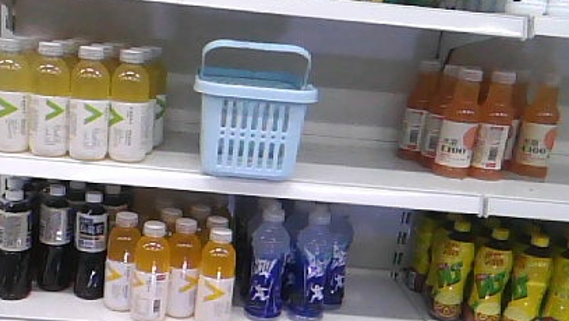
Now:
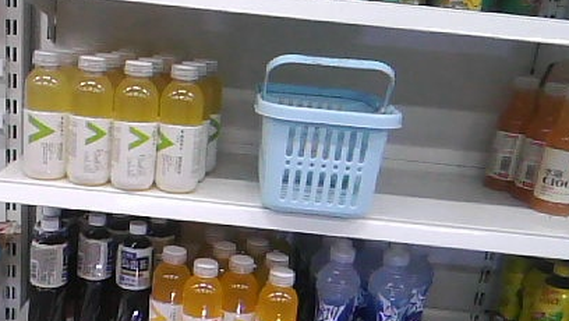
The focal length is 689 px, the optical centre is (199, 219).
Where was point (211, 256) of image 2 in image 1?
[159, 219]
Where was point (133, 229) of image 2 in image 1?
[89, 198]
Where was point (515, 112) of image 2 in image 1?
[421, 92]
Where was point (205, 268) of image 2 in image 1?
[154, 229]
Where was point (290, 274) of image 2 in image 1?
[229, 232]
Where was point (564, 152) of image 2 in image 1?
[458, 124]
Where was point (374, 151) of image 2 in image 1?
[295, 122]
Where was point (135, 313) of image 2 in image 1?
[93, 273]
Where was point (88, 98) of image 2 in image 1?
[47, 79]
